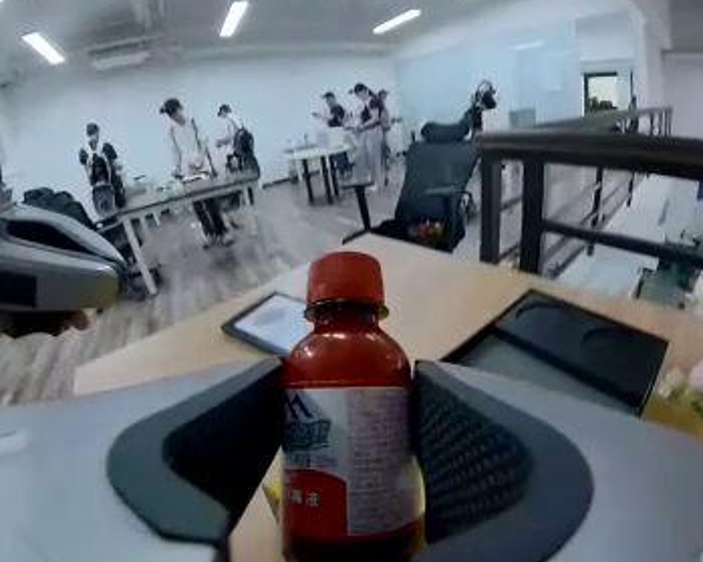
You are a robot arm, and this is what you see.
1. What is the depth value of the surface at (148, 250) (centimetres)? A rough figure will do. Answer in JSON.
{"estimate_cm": 353}
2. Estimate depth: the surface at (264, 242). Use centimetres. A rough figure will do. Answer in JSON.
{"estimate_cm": 332}
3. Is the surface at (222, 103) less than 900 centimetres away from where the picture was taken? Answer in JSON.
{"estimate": true}
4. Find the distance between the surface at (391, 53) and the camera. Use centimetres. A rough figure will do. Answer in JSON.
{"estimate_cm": 583}
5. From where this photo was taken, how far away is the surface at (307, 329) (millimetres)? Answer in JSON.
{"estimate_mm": 548}
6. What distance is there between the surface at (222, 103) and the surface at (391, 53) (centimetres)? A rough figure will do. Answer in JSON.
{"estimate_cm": 410}
